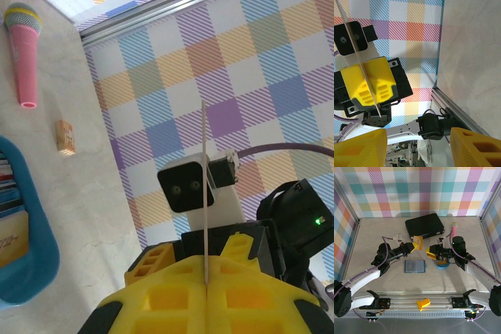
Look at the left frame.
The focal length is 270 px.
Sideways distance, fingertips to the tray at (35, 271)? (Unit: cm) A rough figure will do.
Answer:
From here, 21 centimetres left.
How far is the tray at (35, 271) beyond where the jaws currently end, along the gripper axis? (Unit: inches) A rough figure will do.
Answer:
The tray at (35, 271) is 7 inches ahead.
